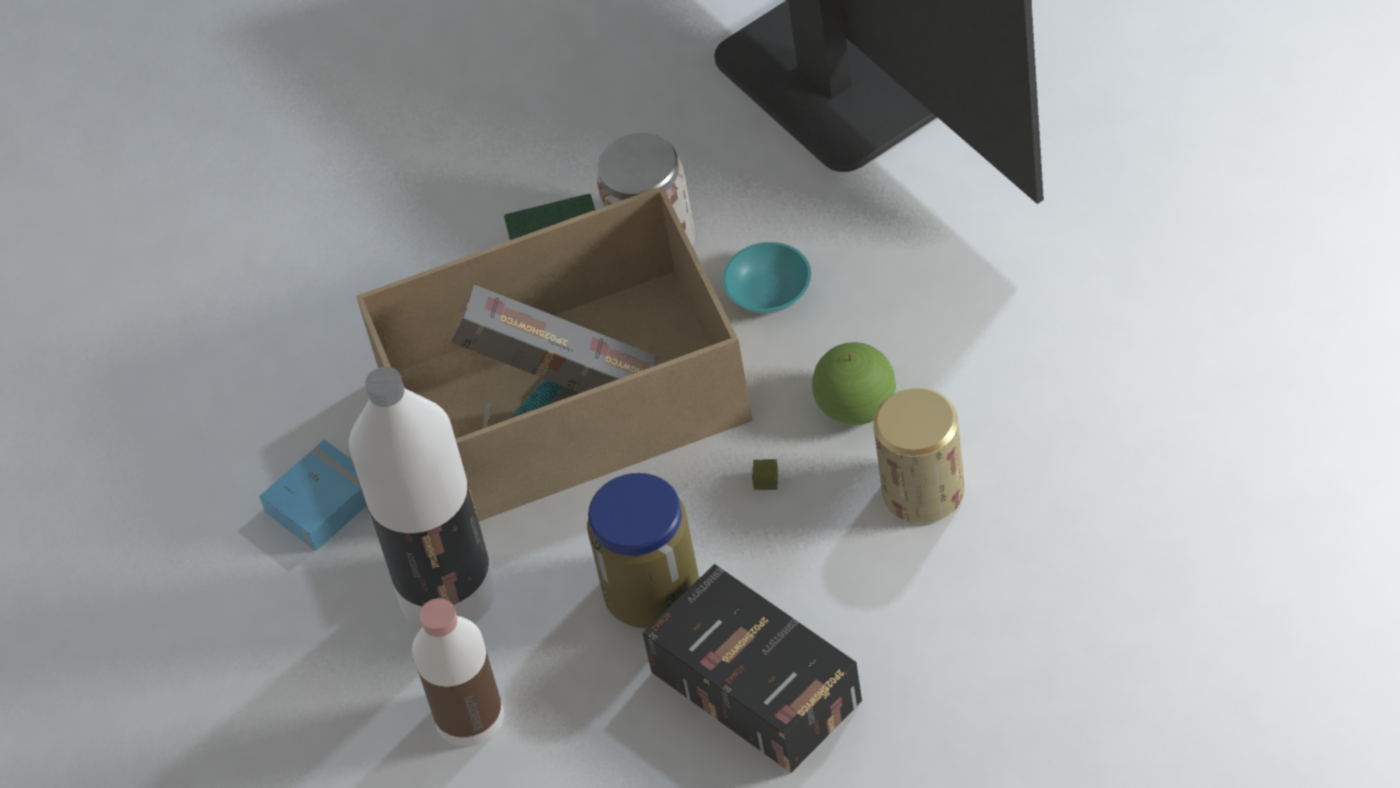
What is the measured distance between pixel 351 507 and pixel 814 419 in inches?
16.89

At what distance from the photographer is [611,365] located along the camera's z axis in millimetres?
3239

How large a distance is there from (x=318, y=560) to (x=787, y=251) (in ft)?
1.74

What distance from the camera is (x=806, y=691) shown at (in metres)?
3.01

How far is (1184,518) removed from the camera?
10.332 feet

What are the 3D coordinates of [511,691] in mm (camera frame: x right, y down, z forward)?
(-165, 260, 3121)

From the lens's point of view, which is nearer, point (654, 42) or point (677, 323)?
point (677, 323)

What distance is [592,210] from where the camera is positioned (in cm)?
340.4

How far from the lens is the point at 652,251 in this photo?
3.35 m

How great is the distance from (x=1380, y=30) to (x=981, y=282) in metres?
0.49

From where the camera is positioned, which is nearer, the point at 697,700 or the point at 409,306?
the point at 697,700

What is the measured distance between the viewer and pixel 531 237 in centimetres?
327.6

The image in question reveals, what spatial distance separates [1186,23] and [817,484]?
64.6cm

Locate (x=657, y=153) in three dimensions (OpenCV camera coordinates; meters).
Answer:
(-0.040, -0.224, 3.324)

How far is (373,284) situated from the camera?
3422 millimetres

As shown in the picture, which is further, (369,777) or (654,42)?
(654,42)

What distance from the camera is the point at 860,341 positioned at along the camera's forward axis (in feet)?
10.86
